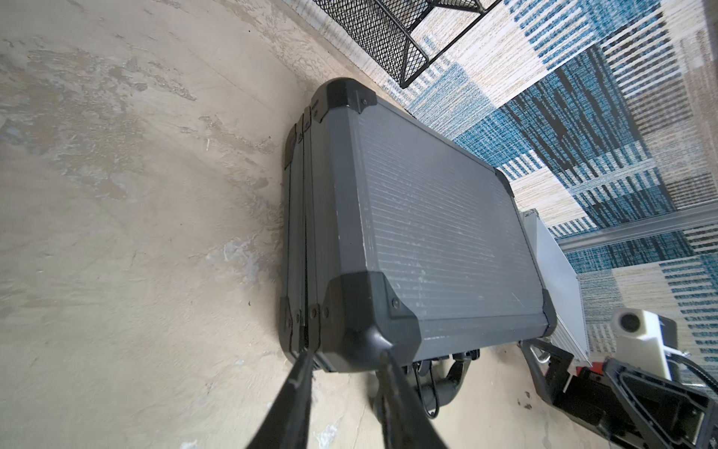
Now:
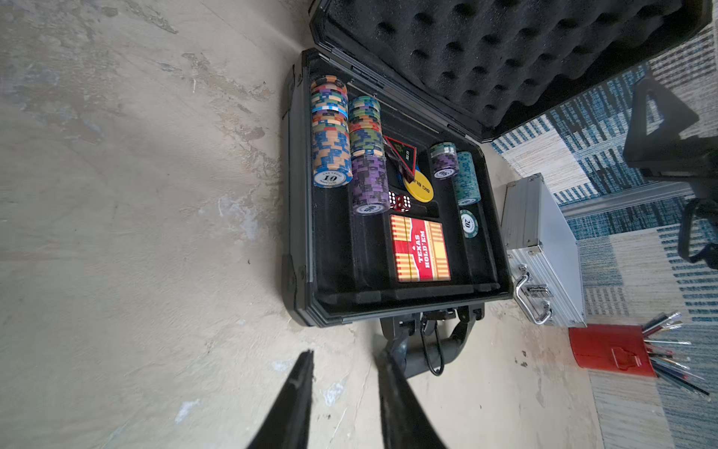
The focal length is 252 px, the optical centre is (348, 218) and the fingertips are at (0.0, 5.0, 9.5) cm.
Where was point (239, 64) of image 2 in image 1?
[248, 122]
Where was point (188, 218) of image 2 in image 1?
[196, 263]
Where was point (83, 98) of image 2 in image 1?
[114, 161]
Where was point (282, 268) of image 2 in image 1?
[279, 310]
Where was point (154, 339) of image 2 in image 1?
[159, 380]
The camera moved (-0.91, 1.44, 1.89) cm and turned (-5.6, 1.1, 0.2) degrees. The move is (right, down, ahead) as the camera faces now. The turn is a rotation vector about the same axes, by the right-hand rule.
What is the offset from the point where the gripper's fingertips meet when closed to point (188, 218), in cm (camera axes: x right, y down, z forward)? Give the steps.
Same point in image 1: (196, 263)
Lens distortion: small, but non-square pixels can throw off triangulation
Depth ~ 17.5 cm
Right of the camera = (x - centre x) * depth / focal length = (188 - 348) * 17.5 / 252 = -11.1 cm
Down from the camera = (y - centre y) * depth / focal length = (218 - 218) * 17.5 / 252 = 0.0 cm
From the fingertips = (right, down, depth) - fingertips = (-11.1, 0.0, 17.5) - (0.0, 5.0, 9.5) = (-11.1, -5.0, 8.0) cm
Between the fingers? no
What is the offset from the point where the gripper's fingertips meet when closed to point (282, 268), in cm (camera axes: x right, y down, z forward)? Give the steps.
Same point in image 1: (279, 310)
Lens distortion: small, but non-square pixels can throw off triangulation
Depth ~ 19.8 cm
Right of the camera ~ -5.3 cm
Down from the camera ~ 3.7 cm
From the fingertips = (right, down, depth) - fingertips = (-5.3, 3.7, 19.8) - (0.0, 5.0, 9.5) = (-5.3, -1.3, 10.3) cm
Between the fingers? no
